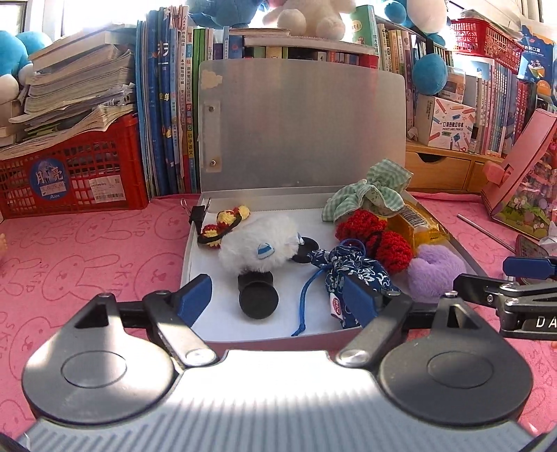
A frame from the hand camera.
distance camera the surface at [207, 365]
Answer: 57 millimeters
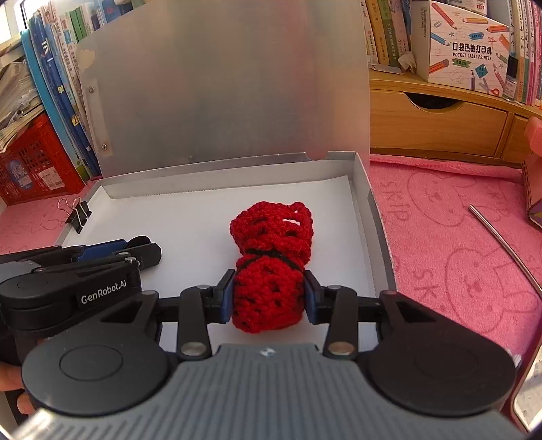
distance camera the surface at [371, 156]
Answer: 255 millimeters
